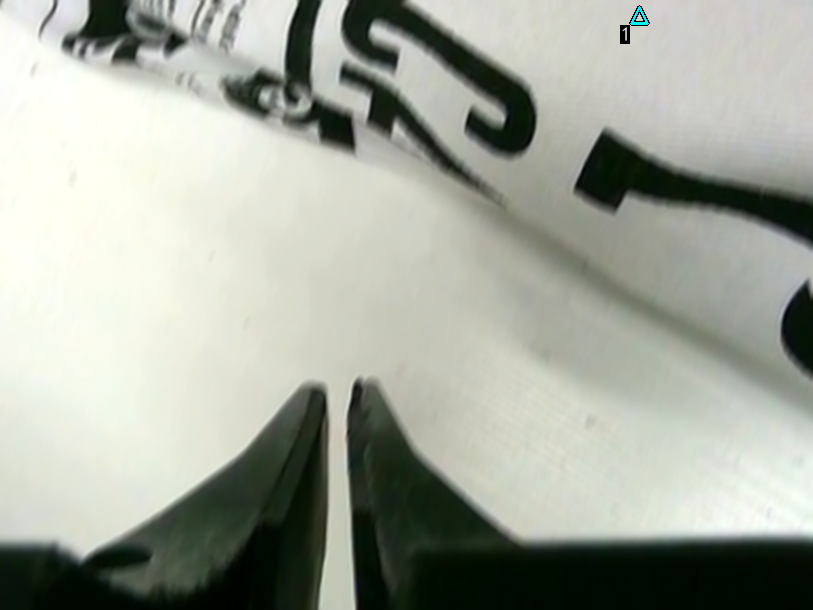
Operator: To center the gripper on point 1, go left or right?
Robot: Right
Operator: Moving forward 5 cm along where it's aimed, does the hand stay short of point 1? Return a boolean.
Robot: False
